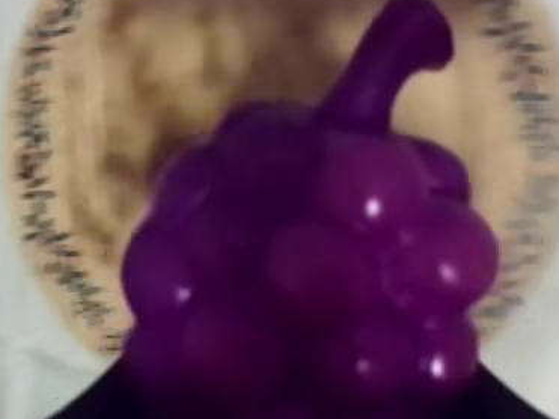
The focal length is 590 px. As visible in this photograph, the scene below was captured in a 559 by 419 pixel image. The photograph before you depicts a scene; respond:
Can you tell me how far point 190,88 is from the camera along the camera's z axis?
0.991 feet

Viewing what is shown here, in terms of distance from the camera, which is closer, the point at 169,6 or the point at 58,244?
the point at 169,6

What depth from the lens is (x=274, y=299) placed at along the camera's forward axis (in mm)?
89

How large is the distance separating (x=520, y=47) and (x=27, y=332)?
0.335m

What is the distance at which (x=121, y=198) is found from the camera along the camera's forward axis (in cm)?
31.9

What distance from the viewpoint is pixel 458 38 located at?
0.875ft

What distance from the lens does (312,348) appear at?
8.8 centimetres

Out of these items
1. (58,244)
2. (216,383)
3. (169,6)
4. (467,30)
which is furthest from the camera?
(58,244)

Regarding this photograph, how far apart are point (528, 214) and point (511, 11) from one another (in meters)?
0.101

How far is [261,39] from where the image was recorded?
290 mm

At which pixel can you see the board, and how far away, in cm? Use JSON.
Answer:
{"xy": [172, 76], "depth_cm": 30.3}

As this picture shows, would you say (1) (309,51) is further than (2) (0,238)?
No

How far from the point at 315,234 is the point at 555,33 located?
238 mm

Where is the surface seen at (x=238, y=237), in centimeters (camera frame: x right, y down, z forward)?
(-0.6, 0.4, 9.3)

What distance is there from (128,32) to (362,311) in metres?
0.260

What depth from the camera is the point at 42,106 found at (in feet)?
1.038

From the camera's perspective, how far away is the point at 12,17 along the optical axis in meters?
0.319

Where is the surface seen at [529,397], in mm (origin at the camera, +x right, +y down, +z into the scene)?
(141, 106, 298)
